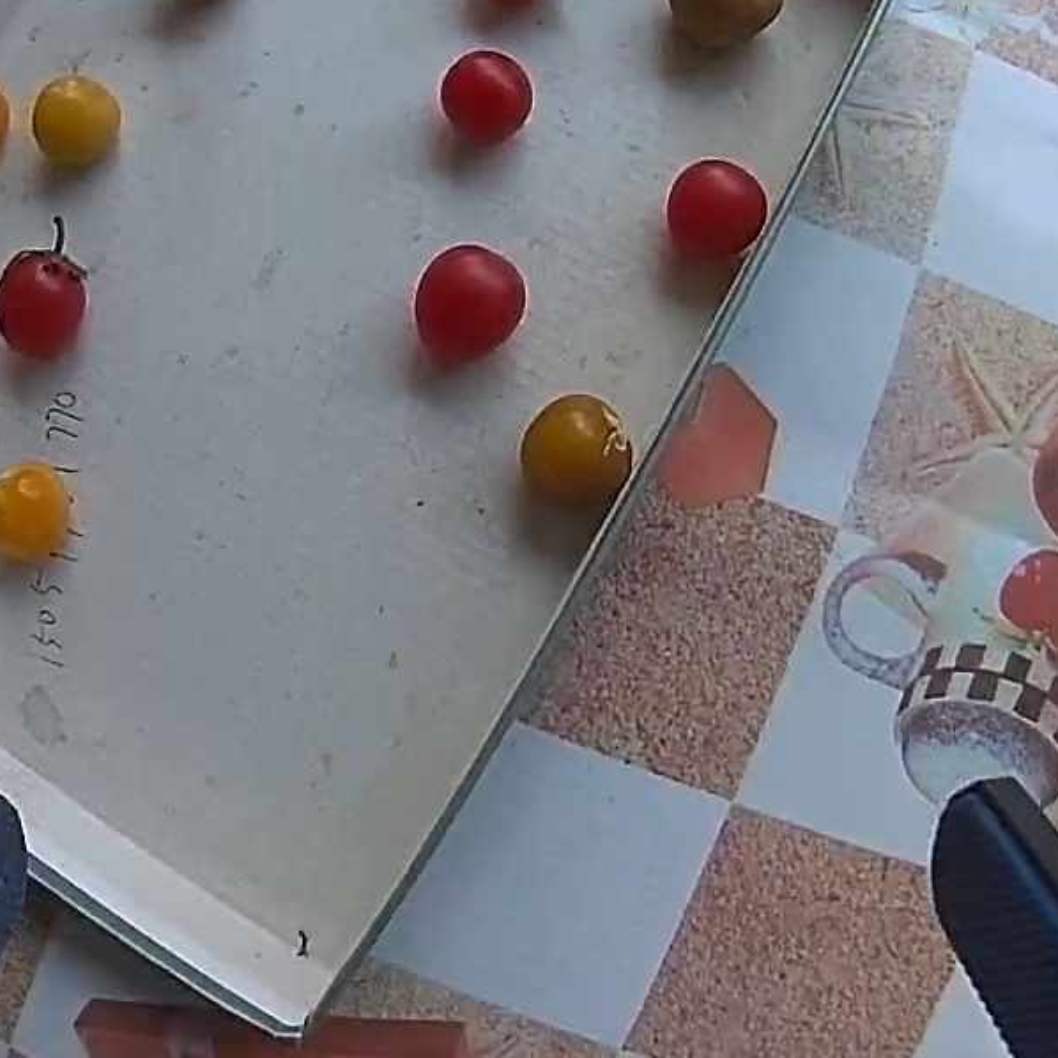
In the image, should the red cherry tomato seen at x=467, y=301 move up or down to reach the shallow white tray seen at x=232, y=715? down
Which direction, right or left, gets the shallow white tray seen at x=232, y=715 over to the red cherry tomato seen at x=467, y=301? right
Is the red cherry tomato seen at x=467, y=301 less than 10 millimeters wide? nope
